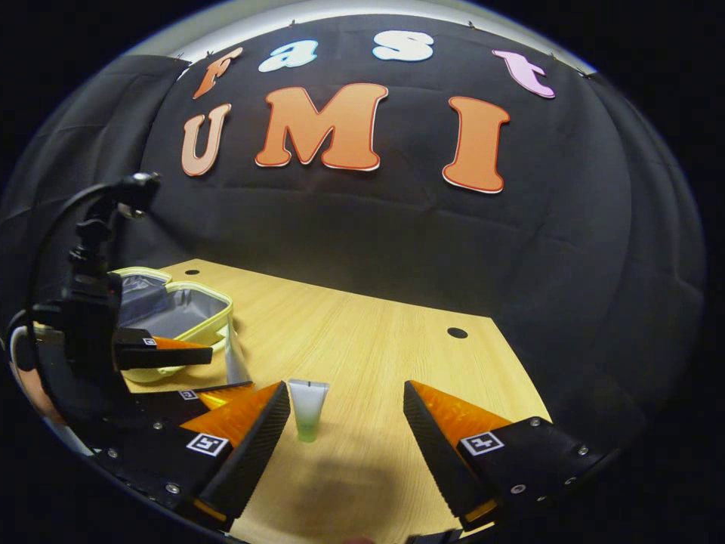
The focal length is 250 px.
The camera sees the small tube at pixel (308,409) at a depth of 210 mm.
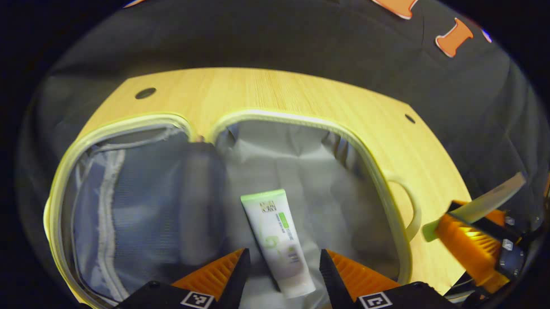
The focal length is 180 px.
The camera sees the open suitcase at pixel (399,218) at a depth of 160 mm.
